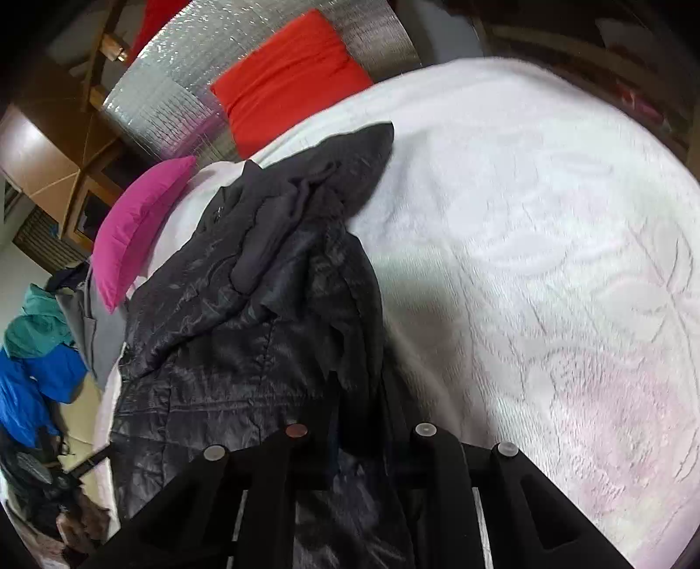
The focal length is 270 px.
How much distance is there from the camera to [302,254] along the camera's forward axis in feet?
0.484

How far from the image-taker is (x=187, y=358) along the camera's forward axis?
0.734ft

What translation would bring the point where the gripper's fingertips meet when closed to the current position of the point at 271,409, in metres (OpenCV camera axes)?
(-0.052, 0.025, 0.021)

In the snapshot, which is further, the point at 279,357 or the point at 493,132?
the point at 493,132

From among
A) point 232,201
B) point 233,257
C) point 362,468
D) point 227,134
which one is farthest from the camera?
point 227,134

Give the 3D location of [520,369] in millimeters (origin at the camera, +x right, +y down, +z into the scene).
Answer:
(83, 31, 114)

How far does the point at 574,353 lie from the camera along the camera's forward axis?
0.100 metres

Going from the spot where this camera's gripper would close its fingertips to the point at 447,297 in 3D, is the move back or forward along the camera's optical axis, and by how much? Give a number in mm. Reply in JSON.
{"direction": "forward", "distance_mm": 24}

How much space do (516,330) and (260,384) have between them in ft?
0.512

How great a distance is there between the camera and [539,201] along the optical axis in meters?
0.143

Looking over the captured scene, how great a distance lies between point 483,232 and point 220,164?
0.660m

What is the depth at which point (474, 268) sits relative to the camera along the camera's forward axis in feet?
0.501

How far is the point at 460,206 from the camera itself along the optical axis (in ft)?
0.577

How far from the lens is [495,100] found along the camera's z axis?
0.212 m

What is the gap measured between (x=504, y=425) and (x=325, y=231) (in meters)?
0.139

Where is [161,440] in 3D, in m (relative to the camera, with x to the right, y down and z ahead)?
(-0.199, 0.136, 0.198)

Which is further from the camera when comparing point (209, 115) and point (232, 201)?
point (209, 115)

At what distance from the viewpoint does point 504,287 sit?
13.7cm

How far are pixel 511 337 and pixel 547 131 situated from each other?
0.685ft

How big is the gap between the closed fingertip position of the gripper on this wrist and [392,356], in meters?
0.030

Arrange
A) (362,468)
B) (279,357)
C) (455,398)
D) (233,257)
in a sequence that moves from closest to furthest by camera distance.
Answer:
1. (362,468)
2. (455,398)
3. (279,357)
4. (233,257)

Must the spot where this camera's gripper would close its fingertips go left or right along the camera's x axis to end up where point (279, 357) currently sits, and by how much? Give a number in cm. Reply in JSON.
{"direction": "left", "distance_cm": 4.9}

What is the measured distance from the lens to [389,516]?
0.280 ft

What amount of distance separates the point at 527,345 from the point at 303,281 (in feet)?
0.424

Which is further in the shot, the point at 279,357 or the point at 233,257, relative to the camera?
the point at 233,257

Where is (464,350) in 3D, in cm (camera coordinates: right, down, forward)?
(5.9, 2.3, 13.5)

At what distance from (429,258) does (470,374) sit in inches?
3.21
